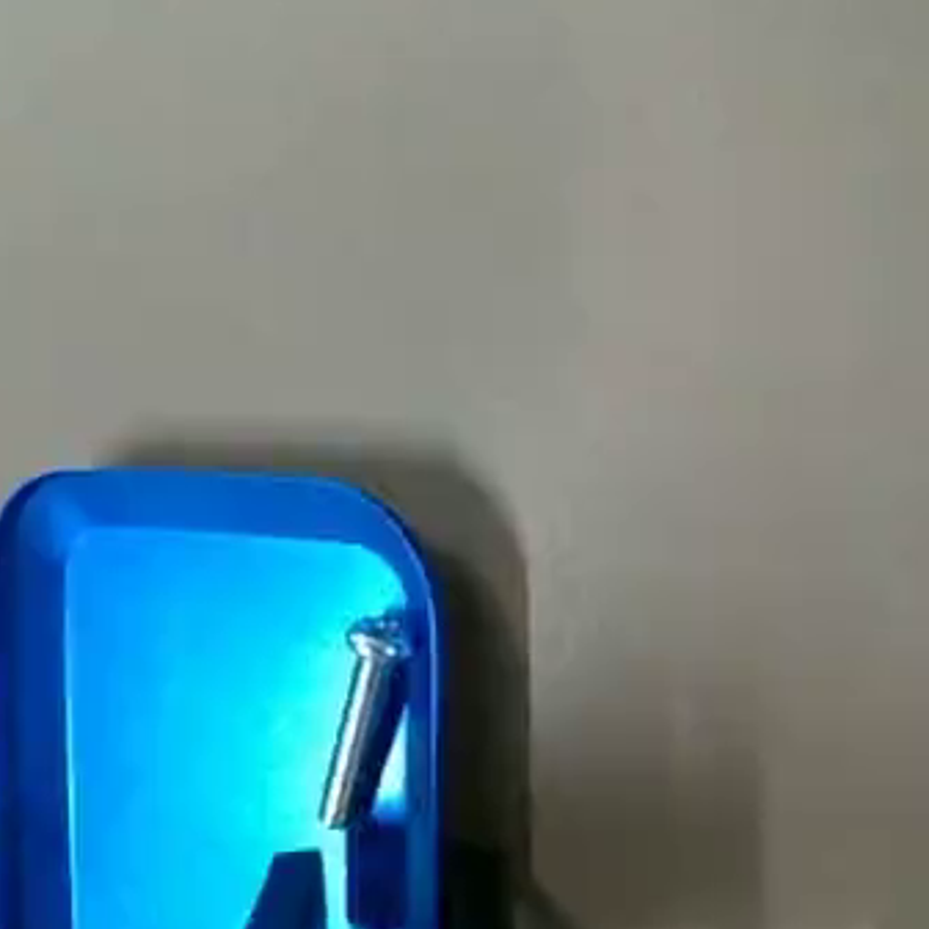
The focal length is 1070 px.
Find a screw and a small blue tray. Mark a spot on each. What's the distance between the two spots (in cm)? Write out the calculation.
Screw: pixel (379, 638), depth ~ 15.4 cm
Small blue tray: pixel (169, 610), depth ~ 17.6 cm
Difference across the image ~ 3.6 cm
Depth difference = 17.6 - 15.4 = 2.2 cm
Straight-line distance = sqrt(difference across the image**2 + depth difference**2) = sqrt(3.6**2 + 2.2**2) = 4.2 cm
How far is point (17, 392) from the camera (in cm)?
19.7
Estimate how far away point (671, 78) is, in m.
0.138
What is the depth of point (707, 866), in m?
0.144
